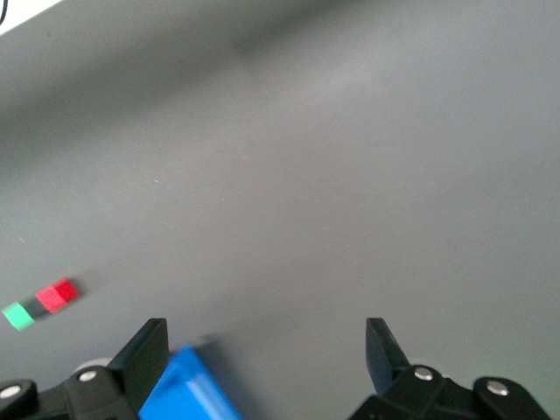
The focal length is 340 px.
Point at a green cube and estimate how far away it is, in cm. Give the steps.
Location: (16, 314)
Opposite edges: (10, 305), (26, 327)
Apparent span = sqrt((26 - 10)^2 + (327 - 305)^2) = 27 px
True span: about 4.8 cm
Distance = focal length * true span / apparent span = 340 * 4.8 / 27 = 60.4 cm
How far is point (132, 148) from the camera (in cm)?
54.9
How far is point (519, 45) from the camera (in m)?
0.518
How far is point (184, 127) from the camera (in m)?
0.543
